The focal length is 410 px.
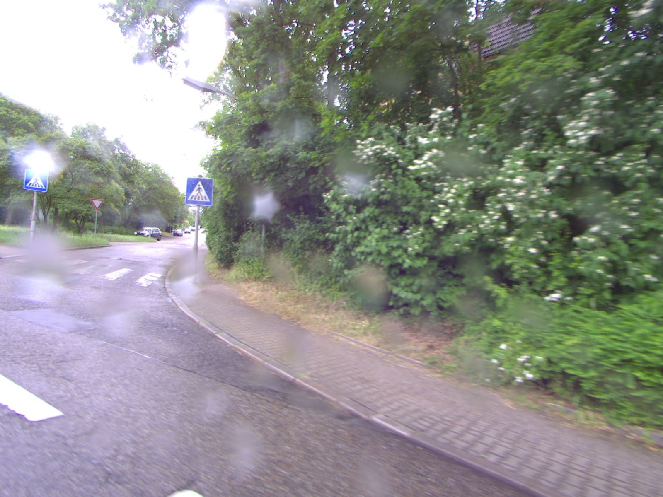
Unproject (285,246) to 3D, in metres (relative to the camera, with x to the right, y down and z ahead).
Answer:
(-1.35, -0.05, 11.97)

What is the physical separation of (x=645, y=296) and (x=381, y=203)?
4.00 metres

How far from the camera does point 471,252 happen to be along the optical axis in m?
5.83

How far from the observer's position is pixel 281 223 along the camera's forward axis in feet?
39.9

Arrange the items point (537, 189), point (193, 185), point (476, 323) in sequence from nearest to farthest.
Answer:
point (537, 189), point (476, 323), point (193, 185)

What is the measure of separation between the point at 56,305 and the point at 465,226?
7153mm

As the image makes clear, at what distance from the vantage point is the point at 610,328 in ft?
15.0

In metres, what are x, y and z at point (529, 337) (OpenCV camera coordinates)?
(2.31, 1.00, 4.80)

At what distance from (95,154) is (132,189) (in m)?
33.4

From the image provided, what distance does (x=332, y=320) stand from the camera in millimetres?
7892

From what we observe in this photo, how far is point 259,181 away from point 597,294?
8.36 meters

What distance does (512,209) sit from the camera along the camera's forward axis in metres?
4.78

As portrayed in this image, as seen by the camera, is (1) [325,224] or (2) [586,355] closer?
(2) [586,355]

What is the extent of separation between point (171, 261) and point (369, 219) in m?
17.0

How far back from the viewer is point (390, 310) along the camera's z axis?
8.13 m

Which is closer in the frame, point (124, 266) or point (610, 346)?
point (610, 346)

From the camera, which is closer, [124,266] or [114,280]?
[114,280]

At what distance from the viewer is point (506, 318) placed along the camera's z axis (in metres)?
5.78

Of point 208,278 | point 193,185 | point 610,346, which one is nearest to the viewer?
point 610,346

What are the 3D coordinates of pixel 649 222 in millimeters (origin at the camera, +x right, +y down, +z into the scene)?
(3607, -281, 4723)

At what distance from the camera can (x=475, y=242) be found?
5.79 m

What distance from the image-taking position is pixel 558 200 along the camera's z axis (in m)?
5.28

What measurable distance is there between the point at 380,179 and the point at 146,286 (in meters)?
7.90
